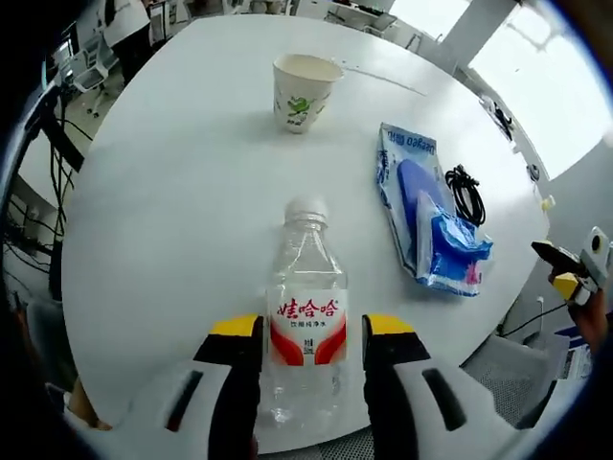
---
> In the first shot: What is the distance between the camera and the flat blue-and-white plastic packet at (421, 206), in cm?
approx. 18.0 cm
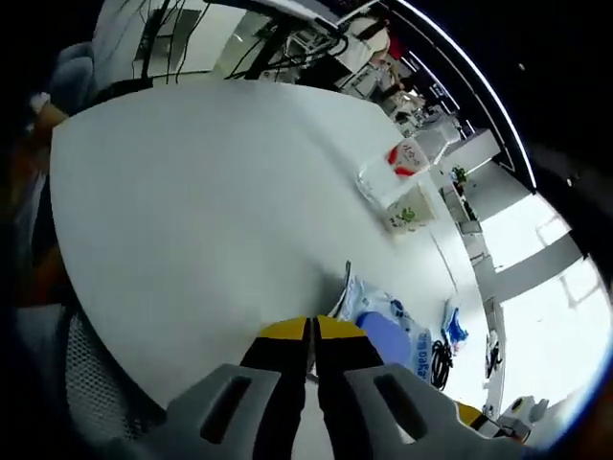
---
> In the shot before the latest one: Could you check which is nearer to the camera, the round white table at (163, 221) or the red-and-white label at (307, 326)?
the red-and-white label
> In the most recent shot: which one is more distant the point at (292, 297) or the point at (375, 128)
the point at (375, 128)
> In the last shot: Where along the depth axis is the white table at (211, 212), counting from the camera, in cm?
approx. 14.5 cm
